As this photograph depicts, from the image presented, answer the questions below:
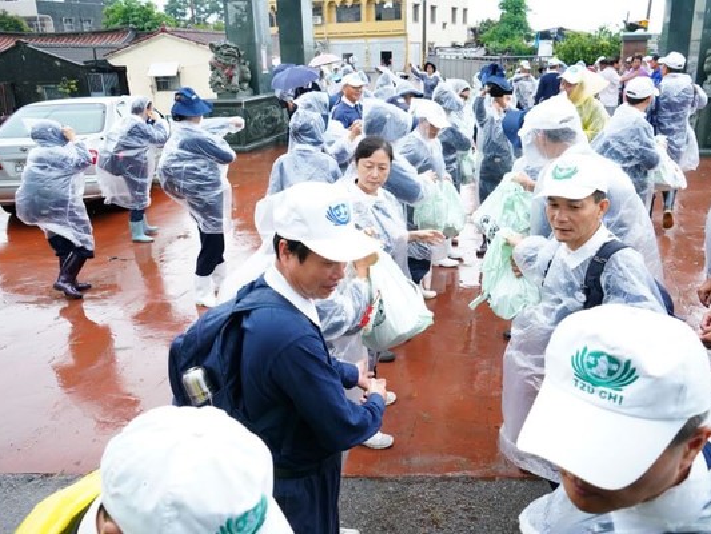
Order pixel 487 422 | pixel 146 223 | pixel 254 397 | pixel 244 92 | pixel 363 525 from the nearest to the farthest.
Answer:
pixel 254 397
pixel 363 525
pixel 487 422
pixel 146 223
pixel 244 92

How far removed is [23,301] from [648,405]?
579 cm

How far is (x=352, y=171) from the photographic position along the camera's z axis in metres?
3.86

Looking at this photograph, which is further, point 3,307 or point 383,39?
point 383,39

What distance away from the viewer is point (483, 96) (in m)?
7.44

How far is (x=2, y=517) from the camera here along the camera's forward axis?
2870mm

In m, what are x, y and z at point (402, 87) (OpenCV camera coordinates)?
(0.62, -2.38, 7.91)

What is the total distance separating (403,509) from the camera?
2770 millimetres

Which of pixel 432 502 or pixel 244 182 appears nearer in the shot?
pixel 432 502

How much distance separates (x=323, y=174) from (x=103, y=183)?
2964 mm

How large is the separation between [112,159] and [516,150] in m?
4.09

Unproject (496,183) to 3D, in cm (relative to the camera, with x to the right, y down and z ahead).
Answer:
(141, -83, 590)

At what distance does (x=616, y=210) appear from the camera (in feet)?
8.64

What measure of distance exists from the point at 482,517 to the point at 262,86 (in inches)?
434

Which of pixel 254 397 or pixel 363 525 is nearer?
pixel 254 397

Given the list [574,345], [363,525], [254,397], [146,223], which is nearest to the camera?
[574,345]

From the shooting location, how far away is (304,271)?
177cm

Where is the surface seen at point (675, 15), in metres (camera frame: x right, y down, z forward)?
(6.17, -4.85, 11.32)

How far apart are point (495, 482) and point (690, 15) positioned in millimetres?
11655

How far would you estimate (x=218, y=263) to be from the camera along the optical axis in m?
5.25

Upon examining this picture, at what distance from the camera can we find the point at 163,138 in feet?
20.6

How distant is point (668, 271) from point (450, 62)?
19.5 m

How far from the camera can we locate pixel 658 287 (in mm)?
2222
